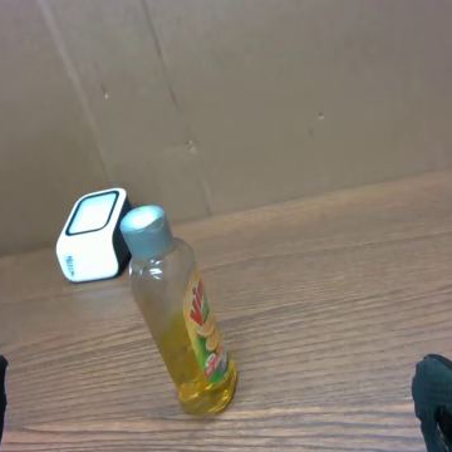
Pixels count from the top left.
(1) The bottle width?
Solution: Approx. 46 mm
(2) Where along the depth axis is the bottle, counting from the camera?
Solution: Approx. 274 mm
